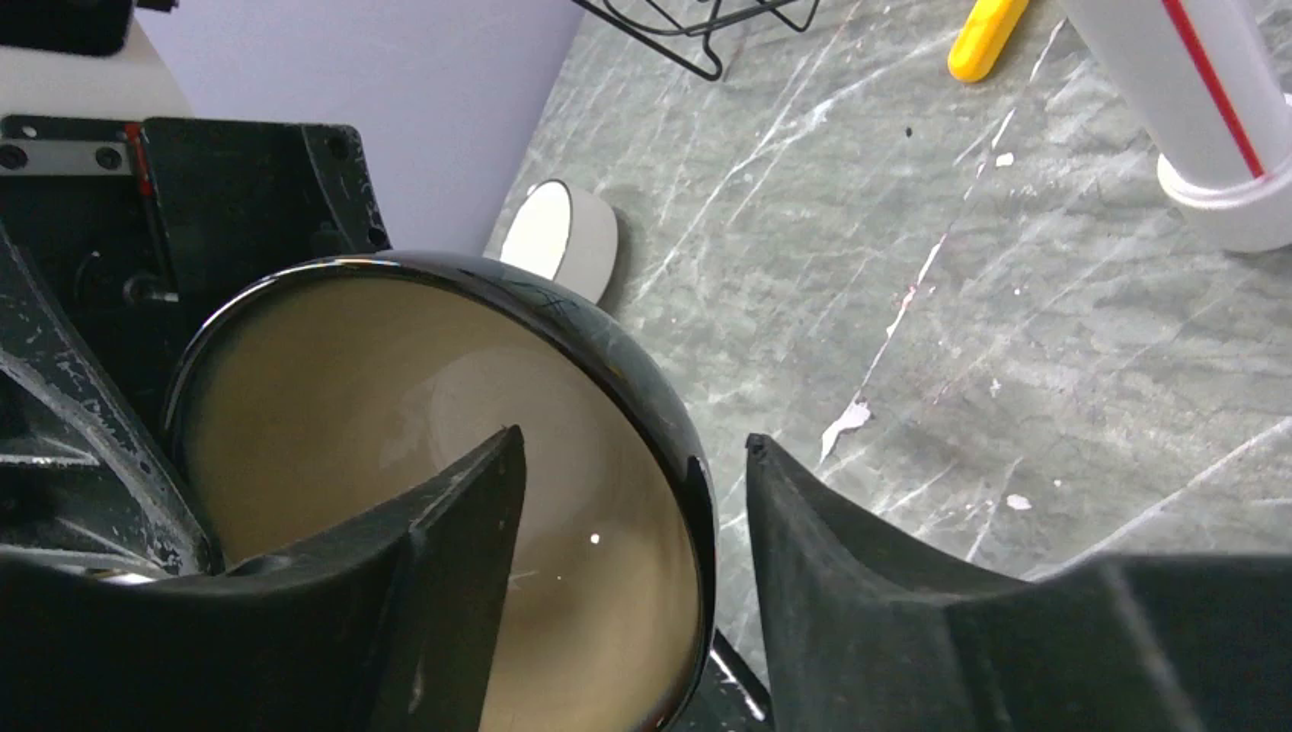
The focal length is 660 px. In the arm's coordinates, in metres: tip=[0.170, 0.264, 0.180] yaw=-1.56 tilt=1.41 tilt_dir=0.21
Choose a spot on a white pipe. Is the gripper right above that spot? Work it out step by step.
White pipe: pixel (1181, 54)
Where the gripper would land: (988, 536)
Gap right in the image ≈ 0.110 m
Gap up in the image ≈ 0.066 m
Image right, in the arm's axes = (cos(yaw), sin(yaw)) = (cos(-1.56), sin(-1.56)) = (0.011, -1.000)
Image up, in the arm's axes = (-sin(yaw), cos(yaw)) = (1.000, 0.011)
Move = gap right × image right + gap up × image up = 0.110 × (0.011, -1.000) + 0.066 × (1.000, 0.011) = (0.067, -0.109) m
Target = tip + move = (0.170, 0.264) + (0.067, -0.109) = (0.237, 0.155) m
Length of the move = √(0.067² + (-0.109)²) = 0.128 m
Lined up (within 0.02 m)? 0.128 ≥ 0.02, so no
